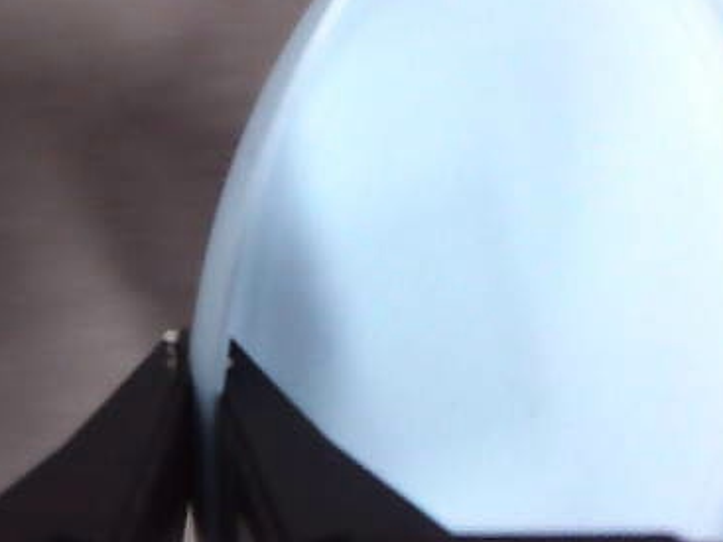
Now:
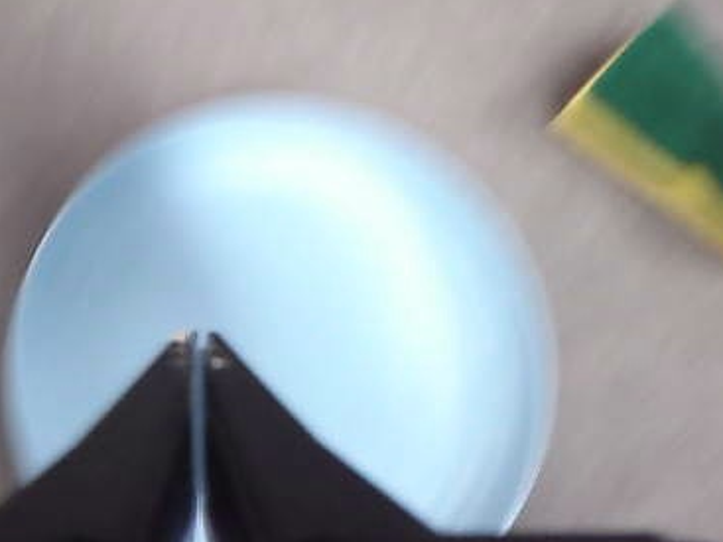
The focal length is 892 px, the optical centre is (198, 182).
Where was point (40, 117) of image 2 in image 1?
out of view
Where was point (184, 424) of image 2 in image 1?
on the gripper
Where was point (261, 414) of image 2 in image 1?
on the gripper
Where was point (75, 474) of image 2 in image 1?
on the gripper
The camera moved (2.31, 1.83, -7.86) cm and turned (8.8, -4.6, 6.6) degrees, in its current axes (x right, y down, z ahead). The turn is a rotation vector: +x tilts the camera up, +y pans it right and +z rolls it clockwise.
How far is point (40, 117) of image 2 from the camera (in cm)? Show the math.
In image 1: out of view, so can't triangulate
Depth ≈ 41.0 cm
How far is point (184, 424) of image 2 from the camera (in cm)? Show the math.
In image 1: it moves with the camera, so can't triangulate
Depth ≈ 10.4 cm
